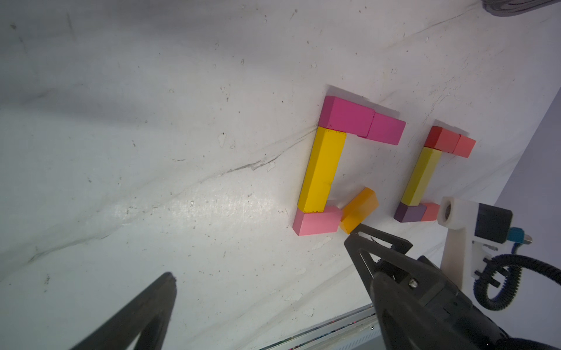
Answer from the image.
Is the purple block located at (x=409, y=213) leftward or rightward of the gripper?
right
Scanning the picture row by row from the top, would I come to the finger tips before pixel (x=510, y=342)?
yes
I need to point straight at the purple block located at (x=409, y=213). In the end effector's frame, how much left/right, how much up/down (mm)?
218 right and 112 down
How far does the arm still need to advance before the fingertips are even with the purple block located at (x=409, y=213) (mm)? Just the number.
195
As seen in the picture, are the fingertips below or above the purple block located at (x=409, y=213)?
below
